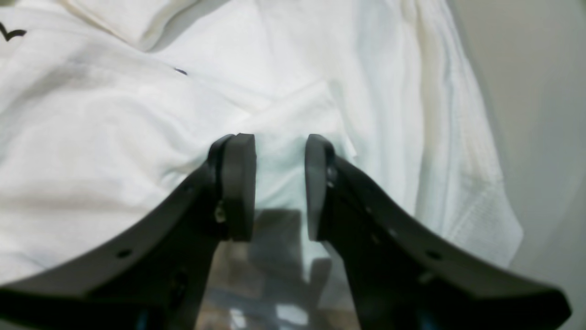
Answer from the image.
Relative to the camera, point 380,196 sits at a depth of 76 millimeters.
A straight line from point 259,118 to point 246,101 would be 11 millimeters long.
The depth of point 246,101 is 124 millimeters.
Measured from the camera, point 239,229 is 94 millimeters away.
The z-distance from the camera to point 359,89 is 129 millimeters.
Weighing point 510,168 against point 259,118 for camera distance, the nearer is point 259,118.
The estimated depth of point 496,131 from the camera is 151 millimeters.
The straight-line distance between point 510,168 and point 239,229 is 164 millimeters.
